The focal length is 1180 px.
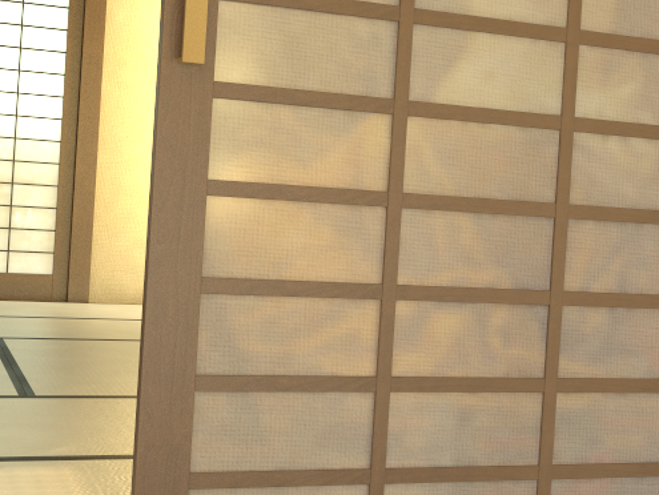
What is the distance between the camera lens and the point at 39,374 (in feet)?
15.7

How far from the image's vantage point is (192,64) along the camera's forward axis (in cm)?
212

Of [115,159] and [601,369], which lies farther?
[115,159]

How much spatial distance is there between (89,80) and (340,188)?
6.02 meters

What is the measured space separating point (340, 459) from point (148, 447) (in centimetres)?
38

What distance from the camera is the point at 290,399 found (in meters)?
2.25

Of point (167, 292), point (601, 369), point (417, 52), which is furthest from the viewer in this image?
point (601, 369)

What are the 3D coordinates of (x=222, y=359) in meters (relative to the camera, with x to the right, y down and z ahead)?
(-0.20, 0.21, 2.20)

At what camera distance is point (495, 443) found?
94.5 inches

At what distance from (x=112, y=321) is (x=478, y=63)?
4.92 metres

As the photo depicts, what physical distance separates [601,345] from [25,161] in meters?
6.07

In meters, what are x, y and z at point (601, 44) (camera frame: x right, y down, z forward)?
(0.56, -0.42, 2.43)

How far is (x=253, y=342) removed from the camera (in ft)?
7.28

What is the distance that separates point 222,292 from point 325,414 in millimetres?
316

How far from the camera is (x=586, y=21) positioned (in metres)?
2.42

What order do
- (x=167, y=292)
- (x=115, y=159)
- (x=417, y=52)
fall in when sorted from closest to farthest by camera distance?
(x=167, y=292) < (x=417, y=52) < (x=115, y=159)

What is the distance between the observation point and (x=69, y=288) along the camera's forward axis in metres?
8.00

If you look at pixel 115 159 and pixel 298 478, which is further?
pixel 115 159

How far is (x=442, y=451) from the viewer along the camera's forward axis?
236cm

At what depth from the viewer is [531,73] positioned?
7.82 feet

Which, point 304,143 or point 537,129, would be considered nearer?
point 304,143

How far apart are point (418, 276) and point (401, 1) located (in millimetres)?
536

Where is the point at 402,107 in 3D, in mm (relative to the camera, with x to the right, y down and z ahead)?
(143, -273, 2286)
